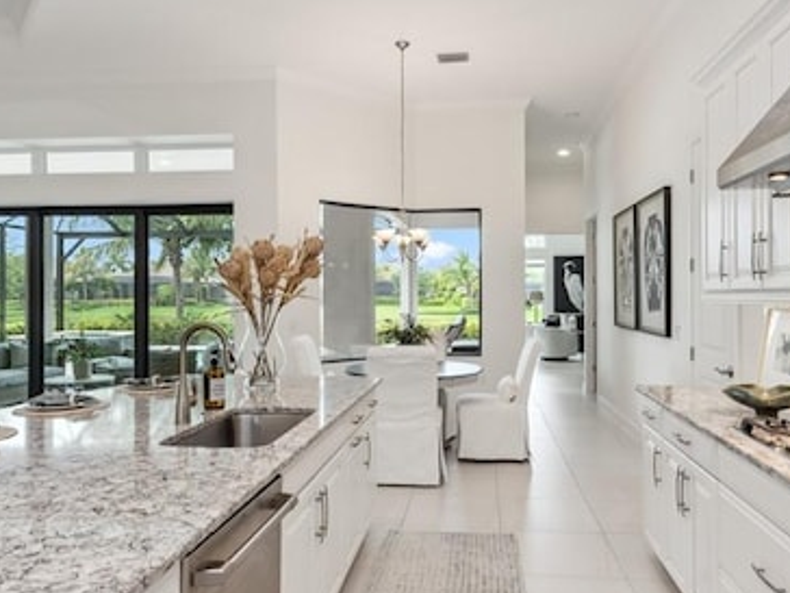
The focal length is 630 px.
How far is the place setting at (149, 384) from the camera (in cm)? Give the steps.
Edge pixels: (121, 385), (178, 385)
Physical size ≈ 27.2 cm
Size in pixels = 178 - 121 = 57 px
Depth = focal length * physical size / size in pixels = 630 * 27.2 / 57 = 300.6 cm
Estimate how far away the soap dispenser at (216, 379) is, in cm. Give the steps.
Edge pixels: (215, 348), (214, 410)
Physical size ≈ 25.2 cm
Size in pixels = sqrt((215 - 214)^2 + (410 - 348)^2) = 62 px
Depth = focal length * physical size / size in pixels = 630 * 25.2 / 62 = 256.1 cm
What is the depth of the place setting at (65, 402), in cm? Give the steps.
Edge pixels: (21, 404), (105, 407)
Physical size ≈ 33.0 cm
Size in pixels = sqrt((105 - 21)^2 + (407 - 404)^2) = 84 px
Depth = focal length * physical size / size in pixels = 630 * 33.0 / 84 = 247.5 cm
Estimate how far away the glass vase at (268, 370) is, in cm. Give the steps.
Edge pixels: (251, 325), (241, 404)
Physical size ≈ 33.6 cm
Size in pixels = sqrt((251 - 241)^2 + (404 - 325)^2) = 80 px
Depth = focal length * physical size / size in pixels = 630 * 33.6 / 80 = 264.6 cm
